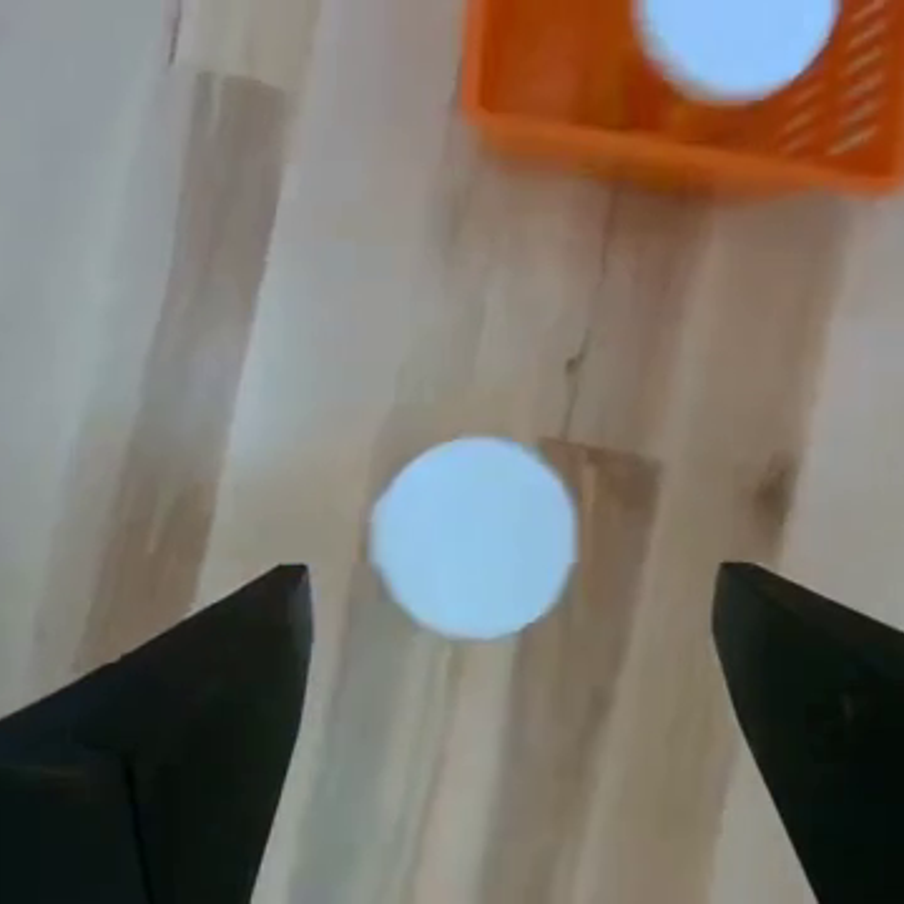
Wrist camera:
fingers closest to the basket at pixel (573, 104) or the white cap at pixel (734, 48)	white cap
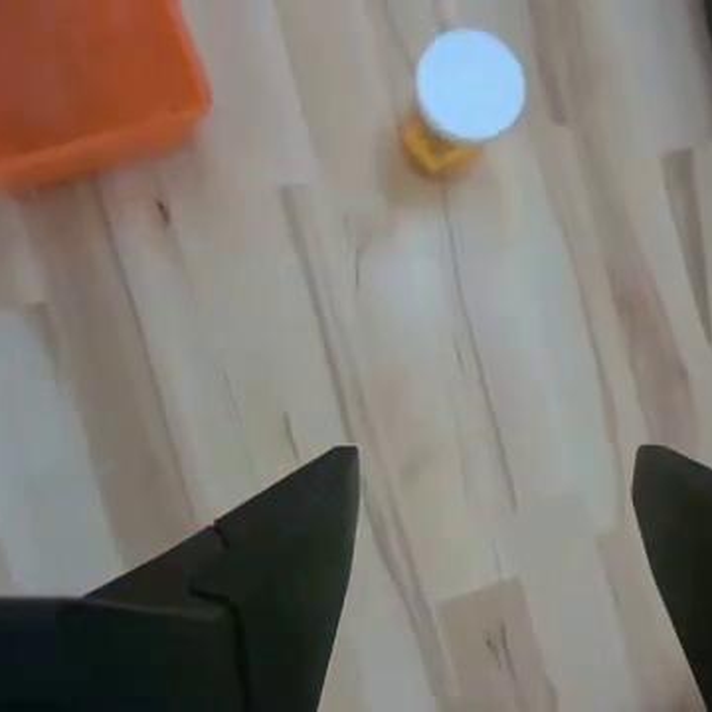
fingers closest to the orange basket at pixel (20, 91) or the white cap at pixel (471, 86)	white cap
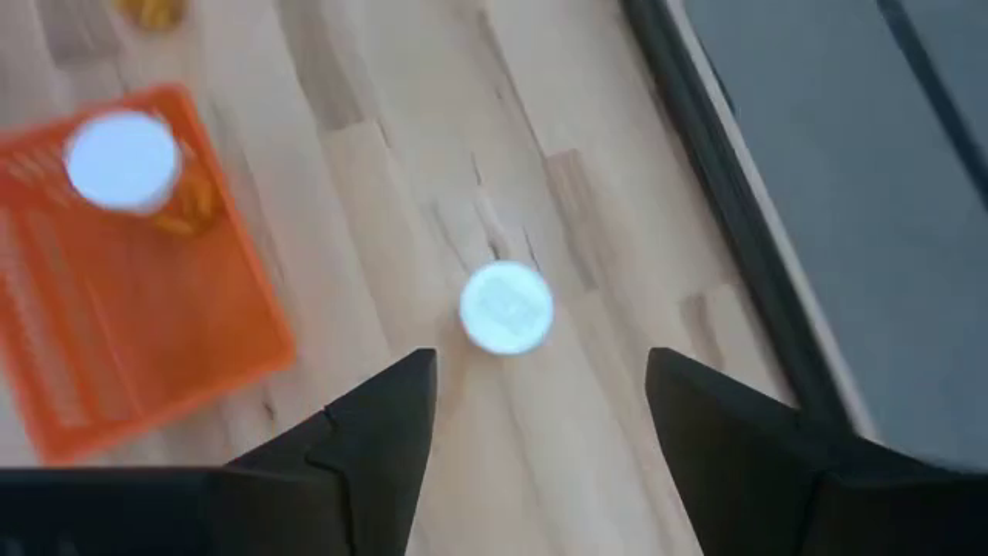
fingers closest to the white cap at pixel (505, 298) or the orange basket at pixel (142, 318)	white cap
